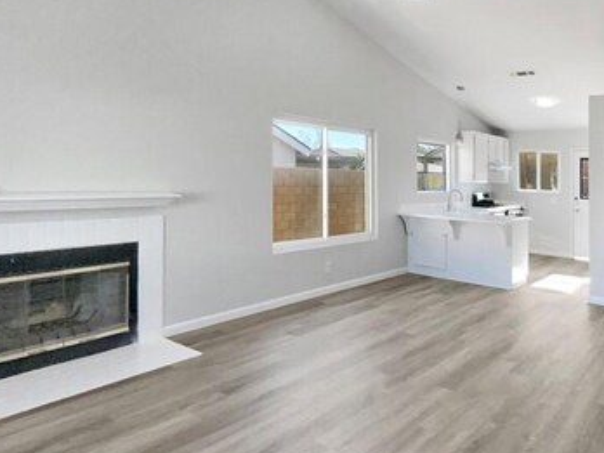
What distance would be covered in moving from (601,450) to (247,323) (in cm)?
301

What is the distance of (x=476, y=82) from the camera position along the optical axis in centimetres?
608

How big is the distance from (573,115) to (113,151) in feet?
20.8

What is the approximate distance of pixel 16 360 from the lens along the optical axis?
341 centimetres

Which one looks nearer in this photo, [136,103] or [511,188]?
[136,103]

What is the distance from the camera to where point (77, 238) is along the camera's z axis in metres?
3.66

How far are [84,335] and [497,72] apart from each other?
5.23 metres

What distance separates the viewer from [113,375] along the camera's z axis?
3319 mm

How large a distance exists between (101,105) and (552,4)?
3.83m

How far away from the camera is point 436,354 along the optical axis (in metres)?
3.41

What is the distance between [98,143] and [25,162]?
1.58 ft

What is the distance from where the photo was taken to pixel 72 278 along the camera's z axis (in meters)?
3.74

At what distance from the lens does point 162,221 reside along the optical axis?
13.3 feet

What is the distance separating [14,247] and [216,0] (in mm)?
2542

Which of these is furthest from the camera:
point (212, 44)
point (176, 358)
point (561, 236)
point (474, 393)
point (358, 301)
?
point (561, 236)

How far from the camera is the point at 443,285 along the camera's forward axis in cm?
566

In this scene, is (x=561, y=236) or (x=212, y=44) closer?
(x=212, y=44)

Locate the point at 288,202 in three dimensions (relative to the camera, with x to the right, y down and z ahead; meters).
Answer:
(-0.10, -0.26, 5.09)

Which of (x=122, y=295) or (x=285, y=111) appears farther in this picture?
(x=285, y=111)

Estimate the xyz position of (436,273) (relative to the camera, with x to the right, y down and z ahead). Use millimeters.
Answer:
(1864, 644, 6146)

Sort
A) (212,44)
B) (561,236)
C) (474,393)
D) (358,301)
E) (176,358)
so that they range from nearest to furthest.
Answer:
(474,393)
(176,358)
(212,44)
(358,301)
(561,236)

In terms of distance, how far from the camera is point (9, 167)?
3.34 metres

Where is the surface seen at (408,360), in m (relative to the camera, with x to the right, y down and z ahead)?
(0.80, 0.98, 3.33)
